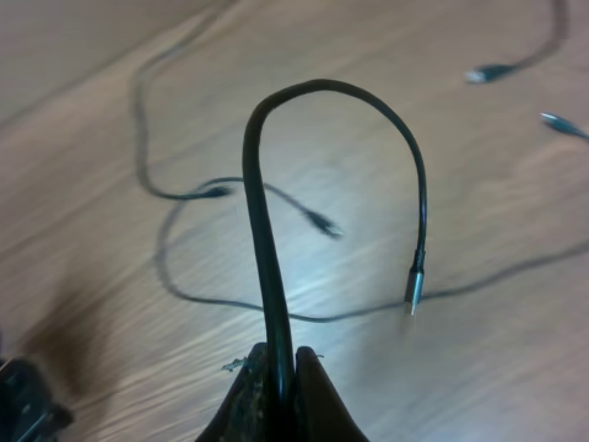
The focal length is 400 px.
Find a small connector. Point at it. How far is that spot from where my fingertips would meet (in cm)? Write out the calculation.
Where the fingertips would meet: pixel (291, 365), depth ≈ 9.5 cm
Small connector: pixel (487, 73), depth ≈ 46.3 cm
Forward = object depth − fingertip depth = 46.3 − 9.5 = 36.8 cm
Right of the fingertips ≈ 22.9 cm
Down from the fingertips ≈ -20.6 cm
Total distance = √(forward² + right² + down²) = √(36.8² + 22.9² + (-20.6)²) = 48.0 cm
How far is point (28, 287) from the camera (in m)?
0.493
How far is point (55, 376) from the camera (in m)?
0.471
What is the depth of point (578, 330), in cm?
40.9
